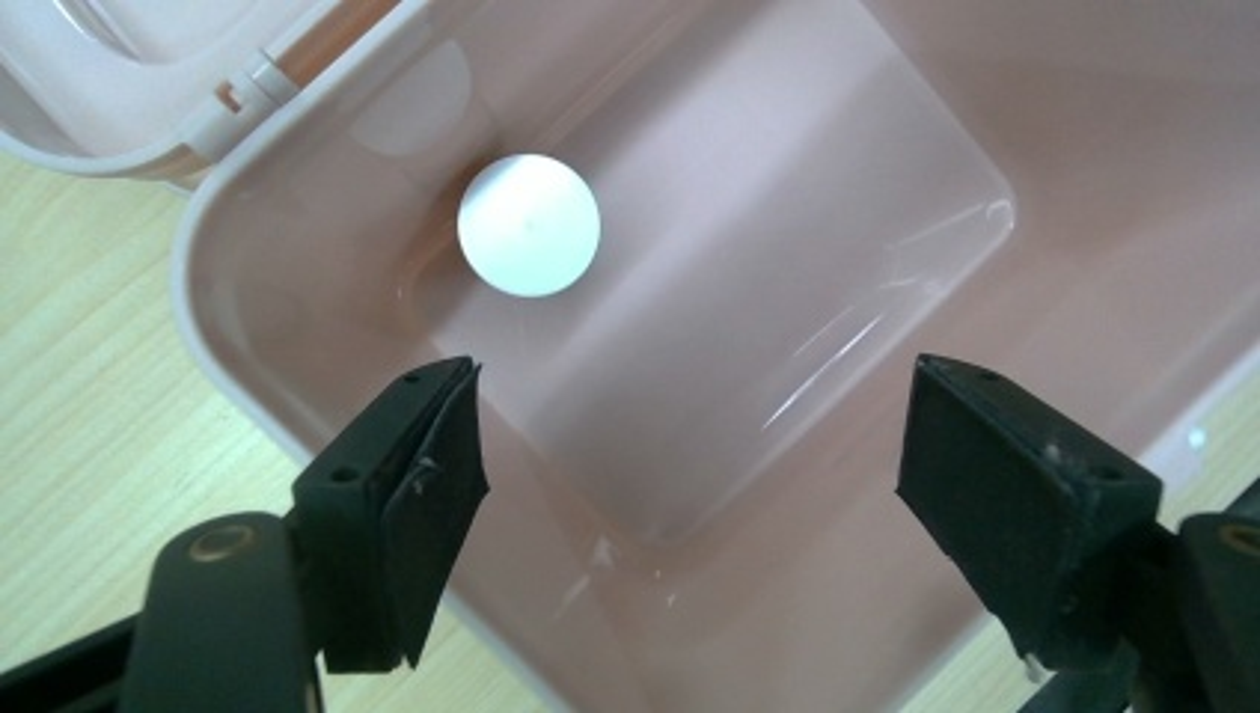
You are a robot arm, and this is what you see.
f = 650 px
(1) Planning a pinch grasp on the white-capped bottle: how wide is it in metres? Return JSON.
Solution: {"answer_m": 0.040}
